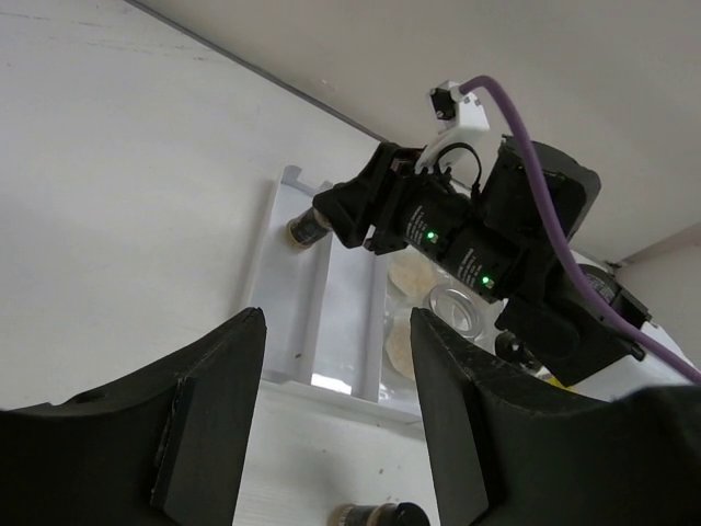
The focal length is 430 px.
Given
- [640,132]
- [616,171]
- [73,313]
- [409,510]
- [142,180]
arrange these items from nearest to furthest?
[409,510]
[73,313]
[142,180]
[640,132]
[616,171]

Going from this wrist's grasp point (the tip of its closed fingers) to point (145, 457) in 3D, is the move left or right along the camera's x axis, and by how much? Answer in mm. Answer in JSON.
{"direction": "left", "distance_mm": 26}

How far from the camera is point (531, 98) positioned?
64.1cm

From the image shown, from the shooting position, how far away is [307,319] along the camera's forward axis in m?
0.484

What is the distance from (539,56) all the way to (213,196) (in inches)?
18.83

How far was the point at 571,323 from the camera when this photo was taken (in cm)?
28.6

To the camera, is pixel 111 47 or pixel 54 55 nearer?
pixel 54 55

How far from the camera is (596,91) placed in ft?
2.049

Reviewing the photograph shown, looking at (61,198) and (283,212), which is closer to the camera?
(61,198)

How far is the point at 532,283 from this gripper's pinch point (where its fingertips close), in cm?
19.8

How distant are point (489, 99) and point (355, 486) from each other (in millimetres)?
562

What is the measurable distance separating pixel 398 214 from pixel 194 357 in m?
0.283

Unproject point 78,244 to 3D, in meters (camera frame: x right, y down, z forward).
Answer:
(-0.256, -0.023, 0.394)

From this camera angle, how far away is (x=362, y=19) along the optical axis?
56.5 cm

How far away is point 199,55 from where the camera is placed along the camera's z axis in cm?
57.6

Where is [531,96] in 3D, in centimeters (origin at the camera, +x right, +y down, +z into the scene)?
(26.8, -25.9, 63.9)

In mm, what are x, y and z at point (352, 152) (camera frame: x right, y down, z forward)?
(-2, -177, 652)

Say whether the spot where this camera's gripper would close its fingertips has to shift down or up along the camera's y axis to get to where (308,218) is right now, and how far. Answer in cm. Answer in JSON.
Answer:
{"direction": "up", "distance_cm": 7.0}

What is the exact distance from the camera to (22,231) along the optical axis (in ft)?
1.228

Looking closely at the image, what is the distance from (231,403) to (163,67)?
55.4 cm

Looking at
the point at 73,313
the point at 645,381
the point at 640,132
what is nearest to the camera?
the point at 645,381

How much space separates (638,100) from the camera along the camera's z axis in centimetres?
63.0

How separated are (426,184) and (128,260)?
290 mm

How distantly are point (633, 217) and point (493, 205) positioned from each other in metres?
0.713

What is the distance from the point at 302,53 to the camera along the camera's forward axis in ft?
2.005

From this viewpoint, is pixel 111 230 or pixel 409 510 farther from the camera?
pixel 111 230

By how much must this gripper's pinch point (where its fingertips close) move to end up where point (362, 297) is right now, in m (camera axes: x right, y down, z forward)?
(0.016, 0.019, 0.390)
